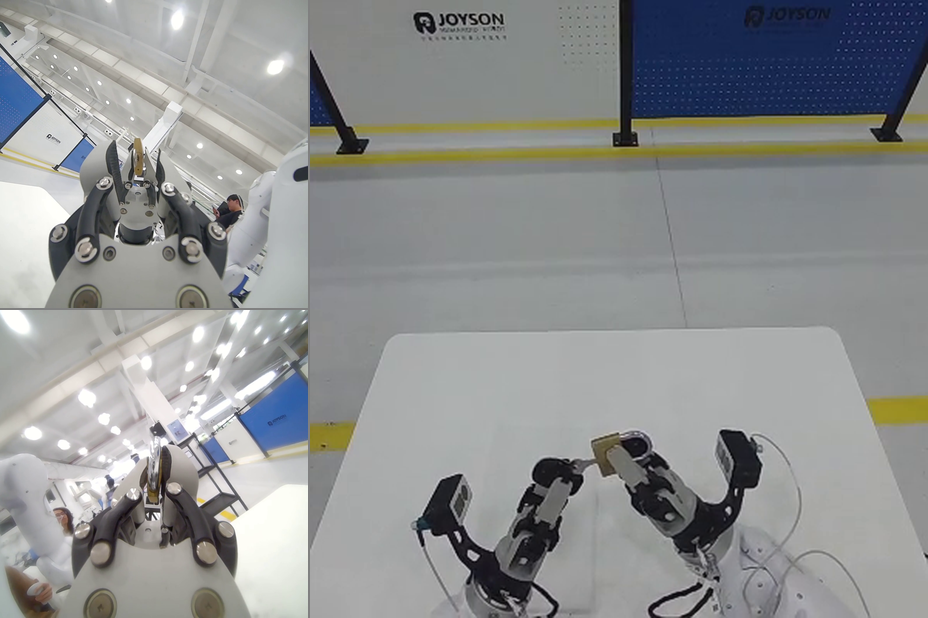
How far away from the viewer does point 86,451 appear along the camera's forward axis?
227.81 inches

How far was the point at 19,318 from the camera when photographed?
180.6 centimetres

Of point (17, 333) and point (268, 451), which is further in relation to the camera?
point (268, 451)

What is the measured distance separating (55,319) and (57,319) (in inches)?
1.14

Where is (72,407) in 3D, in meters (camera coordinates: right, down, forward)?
(-2.169, -1.487, 3.655)

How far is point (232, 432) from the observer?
11.414 feet

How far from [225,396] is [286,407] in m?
4.431

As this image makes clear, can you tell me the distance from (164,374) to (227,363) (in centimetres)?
233.1

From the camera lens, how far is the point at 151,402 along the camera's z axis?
3483 mm

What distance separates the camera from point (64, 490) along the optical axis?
5.079m

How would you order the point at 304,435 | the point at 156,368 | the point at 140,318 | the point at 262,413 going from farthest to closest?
the point at 156,368
the point at 140,318
the point at 262,413
the point at 304,435

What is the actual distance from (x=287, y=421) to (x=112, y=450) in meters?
6.032

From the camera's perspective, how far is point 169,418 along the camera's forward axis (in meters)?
3.402

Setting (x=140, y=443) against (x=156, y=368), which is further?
(x=140, y=443)

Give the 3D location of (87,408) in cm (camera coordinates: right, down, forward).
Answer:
(-189.2, -160.0, 396.1)

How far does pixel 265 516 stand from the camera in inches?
18.54

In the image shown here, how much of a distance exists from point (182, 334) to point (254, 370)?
4516mm

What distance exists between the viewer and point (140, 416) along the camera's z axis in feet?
18.710

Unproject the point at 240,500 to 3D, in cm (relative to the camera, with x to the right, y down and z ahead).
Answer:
(73.9, 31.0, 116.6)

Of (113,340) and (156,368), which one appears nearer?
(113,340)

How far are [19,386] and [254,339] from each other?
6.880 meters

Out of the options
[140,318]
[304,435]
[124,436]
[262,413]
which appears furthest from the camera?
[124,436]

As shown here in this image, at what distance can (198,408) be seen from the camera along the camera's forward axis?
19.775 feet
